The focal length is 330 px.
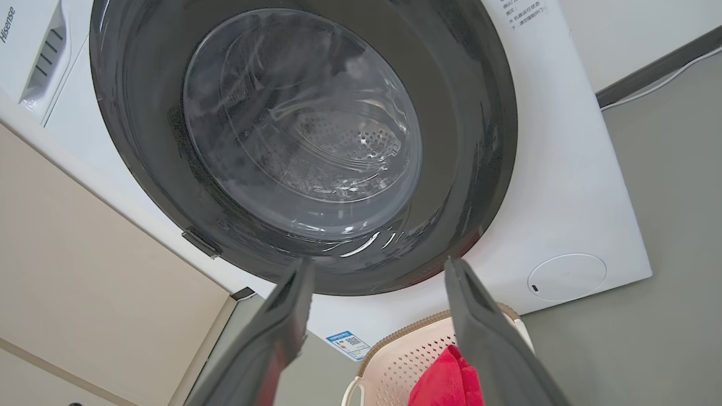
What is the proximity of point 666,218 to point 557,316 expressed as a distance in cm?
27.1

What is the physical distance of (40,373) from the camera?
1.039 m

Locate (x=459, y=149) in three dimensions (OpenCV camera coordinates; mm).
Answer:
(110, -60, 368)

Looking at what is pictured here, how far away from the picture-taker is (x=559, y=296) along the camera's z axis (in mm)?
540

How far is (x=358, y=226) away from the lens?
492 millimetres

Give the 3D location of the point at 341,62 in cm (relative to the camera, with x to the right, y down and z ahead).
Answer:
(-2.2, -15.8, 38.8)

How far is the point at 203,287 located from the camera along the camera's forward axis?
160.1cm

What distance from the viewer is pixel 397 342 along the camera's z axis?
0.549 meters

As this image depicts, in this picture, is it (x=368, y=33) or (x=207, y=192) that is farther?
(x=207, y=192)

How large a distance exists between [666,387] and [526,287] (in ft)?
0.732

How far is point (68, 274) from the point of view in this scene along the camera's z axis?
1226 mm

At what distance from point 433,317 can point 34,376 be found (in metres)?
1.370

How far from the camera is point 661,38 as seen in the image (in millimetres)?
899

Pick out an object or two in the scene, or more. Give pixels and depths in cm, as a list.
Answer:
- basket (395, 371): 56.8 cm

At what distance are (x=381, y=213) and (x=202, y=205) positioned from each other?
10.73 inches

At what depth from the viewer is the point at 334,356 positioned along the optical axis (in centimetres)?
85.7

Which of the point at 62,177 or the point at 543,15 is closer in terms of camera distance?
the point at 543,15
